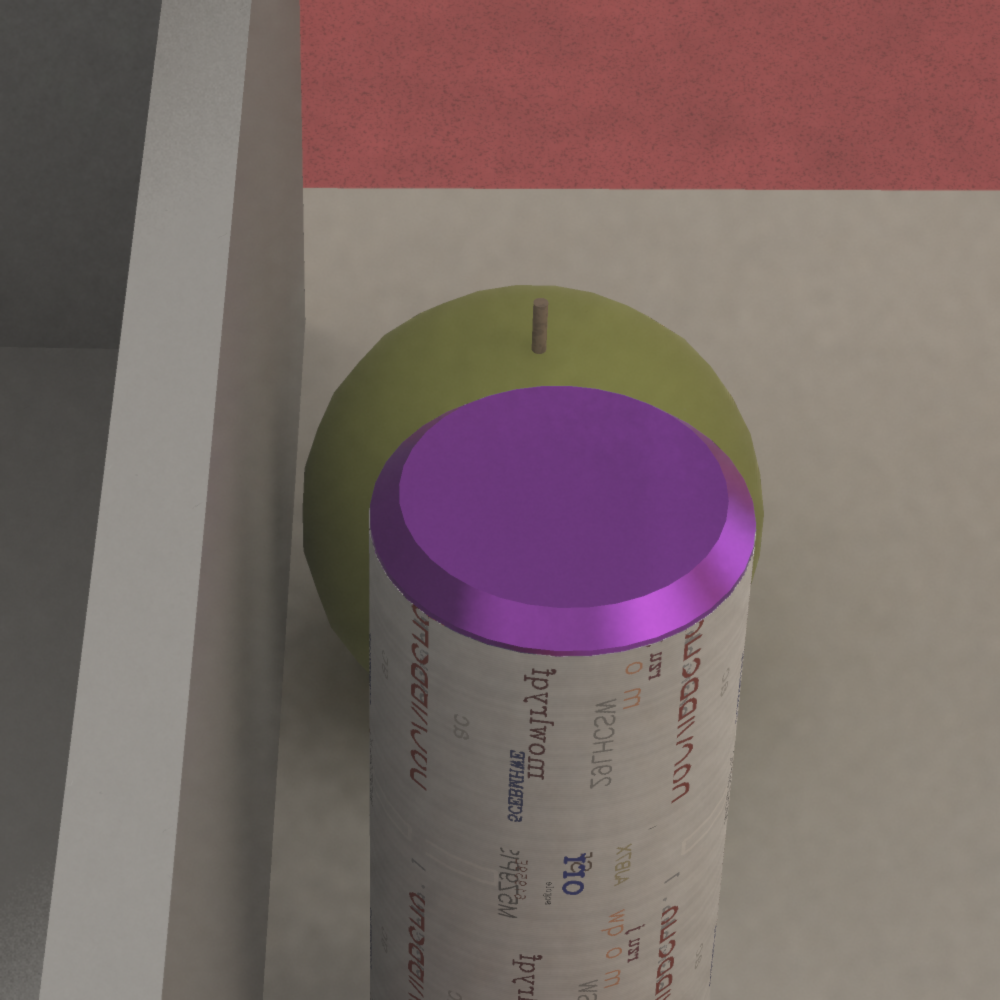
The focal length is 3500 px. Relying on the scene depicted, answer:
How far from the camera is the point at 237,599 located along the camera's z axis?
490 mm

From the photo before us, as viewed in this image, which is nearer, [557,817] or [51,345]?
[557,817]

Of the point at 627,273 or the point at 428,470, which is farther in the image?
the point at 627,273

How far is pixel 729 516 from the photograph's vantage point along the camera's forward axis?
1.559 feet

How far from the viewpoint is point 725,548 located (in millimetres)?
472

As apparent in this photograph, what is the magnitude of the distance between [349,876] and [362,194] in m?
0.192

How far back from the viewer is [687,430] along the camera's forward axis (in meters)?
0.488

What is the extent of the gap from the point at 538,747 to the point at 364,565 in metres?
0.122

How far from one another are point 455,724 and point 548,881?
0.031 meters

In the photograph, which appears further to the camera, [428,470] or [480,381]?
[480,381]

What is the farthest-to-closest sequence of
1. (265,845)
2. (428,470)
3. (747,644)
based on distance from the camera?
(747,644) > (265,845) > (428,470)

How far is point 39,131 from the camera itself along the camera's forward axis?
2.179ft

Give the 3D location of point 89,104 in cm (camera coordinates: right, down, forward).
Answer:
(-7.7, -7.5, 66.0)

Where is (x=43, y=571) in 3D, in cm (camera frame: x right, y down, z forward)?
(-8.5, 1.3, 65.3)

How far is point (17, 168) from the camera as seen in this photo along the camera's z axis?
0.670m

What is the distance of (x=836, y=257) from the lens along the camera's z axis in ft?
2.403

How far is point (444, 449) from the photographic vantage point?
483 millimetres

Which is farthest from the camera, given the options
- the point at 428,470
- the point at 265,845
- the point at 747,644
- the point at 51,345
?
the point at 51,345

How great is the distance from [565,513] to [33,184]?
0.755 ft

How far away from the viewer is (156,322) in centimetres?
44.6

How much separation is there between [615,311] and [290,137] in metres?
0.071

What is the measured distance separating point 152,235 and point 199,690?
0.073 meters

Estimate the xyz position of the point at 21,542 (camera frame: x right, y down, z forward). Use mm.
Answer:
(-90, 8, 658)
